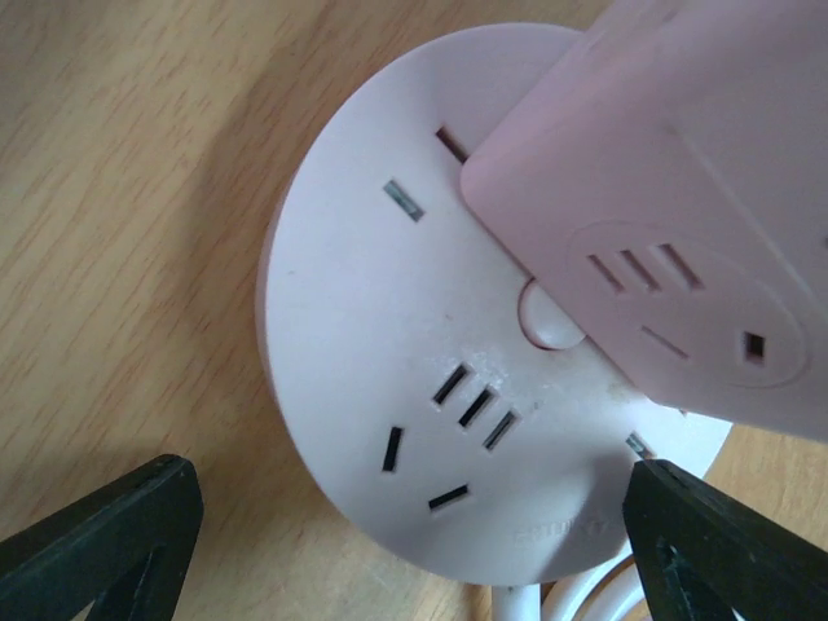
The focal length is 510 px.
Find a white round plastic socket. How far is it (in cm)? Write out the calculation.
Pixel: (470, 445)
Edges: (372, 78), (566, 574)
Size in pixels = sqrt((566 - 372)^2 + (574 - 78)^2) = 533 px
True size: about 9.3 cm
Depth = focal length * true size / size in pixels = 510 * 9.3 / 533 = 8.9 cm
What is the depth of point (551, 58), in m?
0.087
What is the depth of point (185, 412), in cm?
9.9
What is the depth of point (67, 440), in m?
0.093
